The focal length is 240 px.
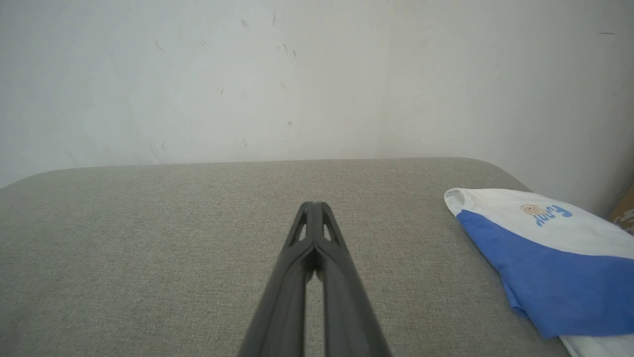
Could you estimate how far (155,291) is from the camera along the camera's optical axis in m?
0.215

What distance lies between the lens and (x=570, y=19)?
467mm

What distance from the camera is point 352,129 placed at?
0.606 m

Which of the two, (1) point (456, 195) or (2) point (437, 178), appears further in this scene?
(2) point (437, 178)

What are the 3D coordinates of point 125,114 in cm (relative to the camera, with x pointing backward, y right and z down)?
(-61.3, -49.8, -21.5)

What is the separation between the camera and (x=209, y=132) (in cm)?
62.8

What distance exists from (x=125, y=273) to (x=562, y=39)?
0.859 m

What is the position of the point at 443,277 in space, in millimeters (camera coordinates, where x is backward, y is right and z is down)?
(-220, 115, 73)

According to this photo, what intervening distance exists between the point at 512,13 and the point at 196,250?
70.9 centimetres

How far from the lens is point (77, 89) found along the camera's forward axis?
585 mm

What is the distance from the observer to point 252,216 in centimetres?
30.2

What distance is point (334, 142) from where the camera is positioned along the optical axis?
626 millimetres

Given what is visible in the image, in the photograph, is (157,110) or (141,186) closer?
(141,186)

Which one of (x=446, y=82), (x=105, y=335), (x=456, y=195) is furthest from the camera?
(x=446, y=82)

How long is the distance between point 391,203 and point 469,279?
0.428 feet

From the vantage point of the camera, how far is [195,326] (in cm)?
18.8

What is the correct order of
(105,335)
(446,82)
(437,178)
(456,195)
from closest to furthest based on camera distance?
1. (105,335)
2. (456,195)
3. (437,178)
4. (446,82)

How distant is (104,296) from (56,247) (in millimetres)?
131

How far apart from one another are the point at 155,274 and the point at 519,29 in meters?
0.757

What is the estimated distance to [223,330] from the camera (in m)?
0.184

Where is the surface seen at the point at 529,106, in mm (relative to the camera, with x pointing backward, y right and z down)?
(-559, 500, -215)

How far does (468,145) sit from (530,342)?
1.788ft
